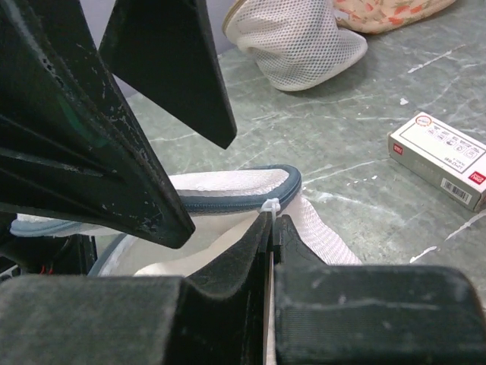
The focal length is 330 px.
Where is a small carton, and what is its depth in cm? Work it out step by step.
Position in the image: (449, 159)
Edges: (431, 183), (463, 134)
Size in the image = √((463 - 431)² + (183 - 134)²) = 59 px
Actual size ≈ 6.2 cm
Depth = focal length · actual size / size in the image = 330 · 6.2 / 59 = 34.7 cm
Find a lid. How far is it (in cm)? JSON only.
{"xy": [222, 186], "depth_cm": 15.4}
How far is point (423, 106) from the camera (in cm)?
43.2
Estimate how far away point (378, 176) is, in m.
0.378
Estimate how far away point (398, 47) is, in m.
0.523
